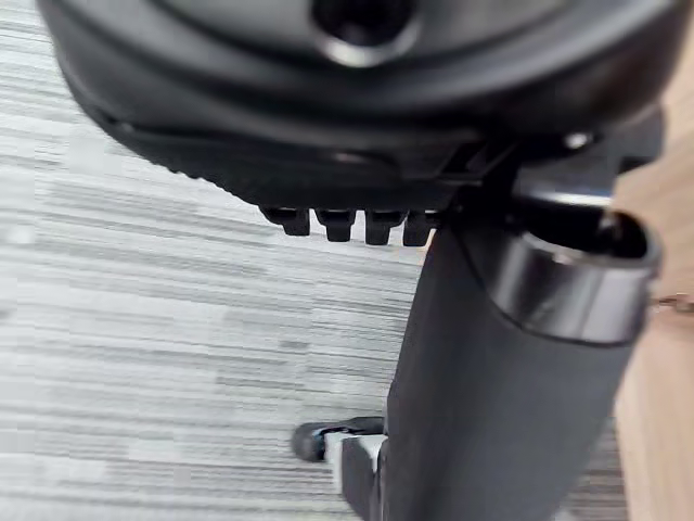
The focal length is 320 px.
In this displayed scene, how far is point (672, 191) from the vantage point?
1.060 ft

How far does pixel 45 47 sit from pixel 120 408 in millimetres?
734

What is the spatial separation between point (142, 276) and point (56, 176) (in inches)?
9.60

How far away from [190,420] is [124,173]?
17.91 inches

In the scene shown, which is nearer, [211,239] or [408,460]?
[408,460]

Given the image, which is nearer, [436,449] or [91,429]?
[436,449]

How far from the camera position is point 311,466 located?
20.38 inches

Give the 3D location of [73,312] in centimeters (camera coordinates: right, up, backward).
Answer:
(-46.2, -5.6, -51.7)

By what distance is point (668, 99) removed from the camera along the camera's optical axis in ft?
0.816

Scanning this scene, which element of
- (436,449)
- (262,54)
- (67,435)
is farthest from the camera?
(67,435)

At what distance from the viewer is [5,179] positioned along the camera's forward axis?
0.549 meters

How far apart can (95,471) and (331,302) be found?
43.0 cm

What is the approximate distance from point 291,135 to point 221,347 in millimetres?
565

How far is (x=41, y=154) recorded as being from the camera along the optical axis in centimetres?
57.1

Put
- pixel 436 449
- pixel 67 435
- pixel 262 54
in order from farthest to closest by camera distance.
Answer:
1. pixel 67 435
2. pixel 436 449
3. pixel 262 54

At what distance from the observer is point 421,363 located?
0.201 feet

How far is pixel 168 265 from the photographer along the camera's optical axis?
22.22 inches

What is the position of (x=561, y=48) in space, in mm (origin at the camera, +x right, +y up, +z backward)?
(22, 25, -35)

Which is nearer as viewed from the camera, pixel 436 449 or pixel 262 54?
pixel 262 54

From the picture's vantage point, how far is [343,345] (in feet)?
1.902

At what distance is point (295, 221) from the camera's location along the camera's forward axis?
111 millimetres

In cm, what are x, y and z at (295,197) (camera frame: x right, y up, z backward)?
(-1.4, 1.8, -7.0)

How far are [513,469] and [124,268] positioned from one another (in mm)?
657
